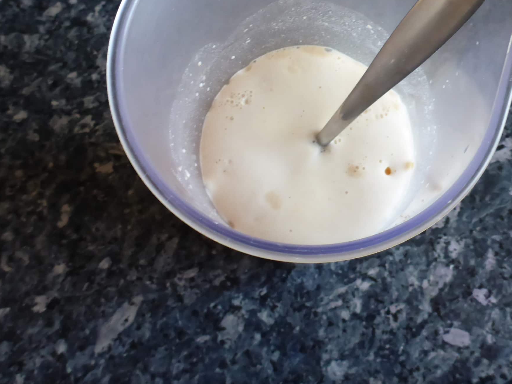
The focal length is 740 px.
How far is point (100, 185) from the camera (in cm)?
23.8
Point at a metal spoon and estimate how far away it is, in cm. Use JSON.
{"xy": [419, 34], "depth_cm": 20.1}
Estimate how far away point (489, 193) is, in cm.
24.6
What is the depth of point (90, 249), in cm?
23.1
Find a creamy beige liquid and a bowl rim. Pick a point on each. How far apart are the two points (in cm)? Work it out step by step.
Creamy beige liquid: pixel (290, 158), depth ≈ 25.5 cm
Bowl rim: pixel (383, 236), depth ≈ 19.8 cm
Gap across the image ≈ 3.3 cm
Depth gap = 25.5 - 19.8 = 5.7 cm
Distance = √(gap across the image² + depth gap²) = √(3.3² + 5.7²) = 6.6 cm
